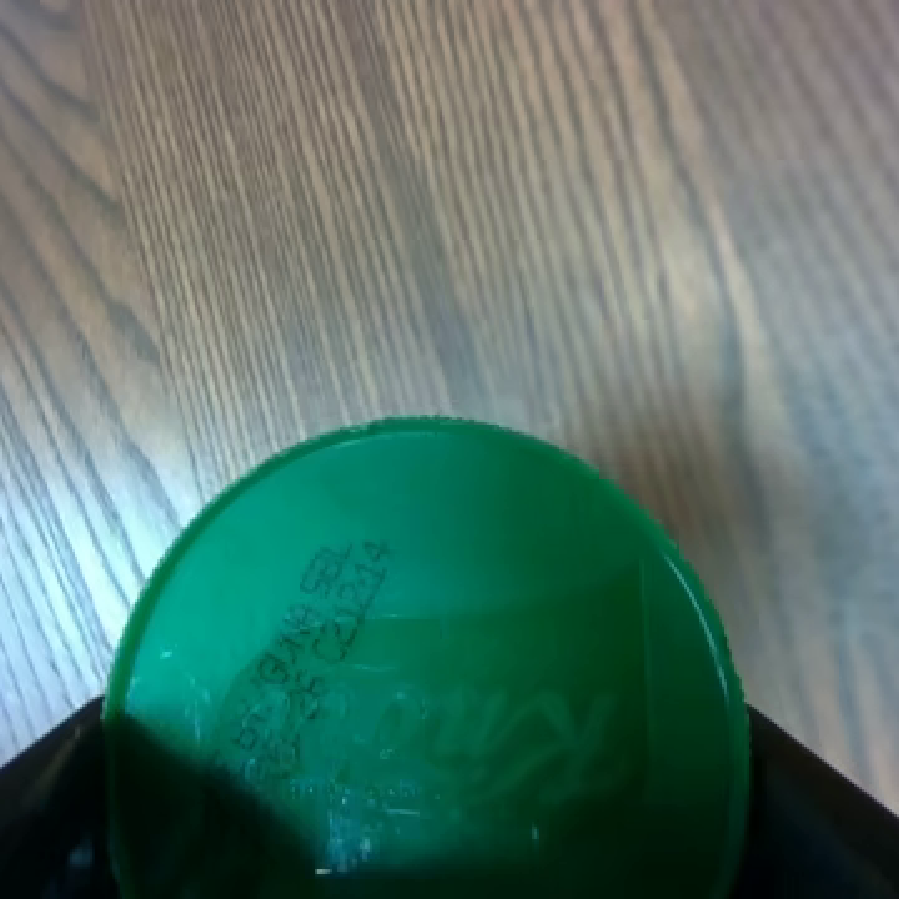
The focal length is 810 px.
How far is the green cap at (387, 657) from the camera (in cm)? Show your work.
Real span: about 5.7 cm
Opposite edges: (115, 658), (727, 656)
Apparent span = sqrt((727 - 115)^2 + (658 - 656)^2) = 612 px
Depth = focal length * real span / apparent span = 810 * 5.7 / 612 = 7.5 cm
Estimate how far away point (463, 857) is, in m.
0.07
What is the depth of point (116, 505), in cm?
24.8
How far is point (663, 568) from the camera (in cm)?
7.4
